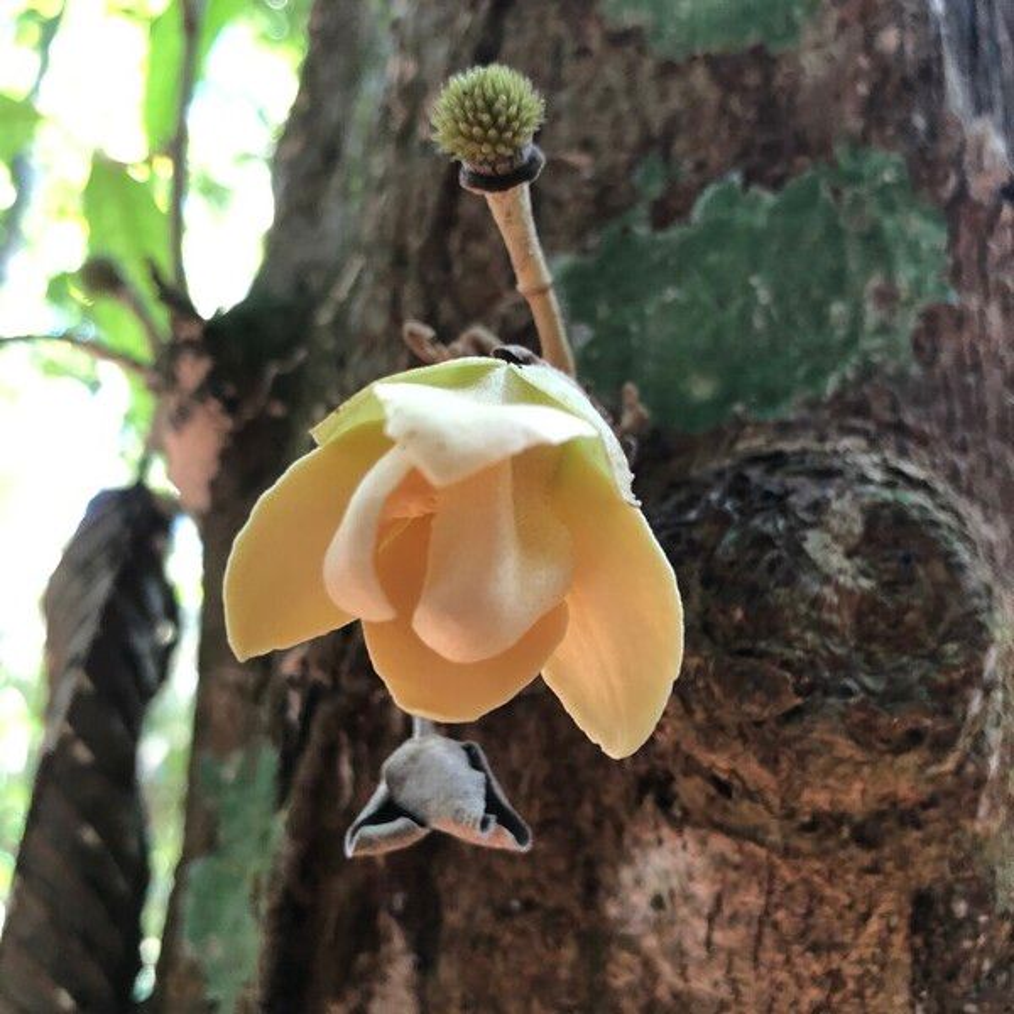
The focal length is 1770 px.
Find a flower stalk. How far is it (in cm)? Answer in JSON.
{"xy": [504, 179], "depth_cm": 19.3}
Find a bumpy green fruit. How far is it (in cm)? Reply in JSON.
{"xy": [487, 115], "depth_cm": 19.0}
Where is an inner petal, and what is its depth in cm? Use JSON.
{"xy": [494, 560], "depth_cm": 17.4}
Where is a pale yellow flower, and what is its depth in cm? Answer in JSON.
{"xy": [468, 551], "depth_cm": 17.5}
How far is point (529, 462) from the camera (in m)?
0.183
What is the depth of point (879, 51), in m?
0.254
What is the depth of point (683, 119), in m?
0.257
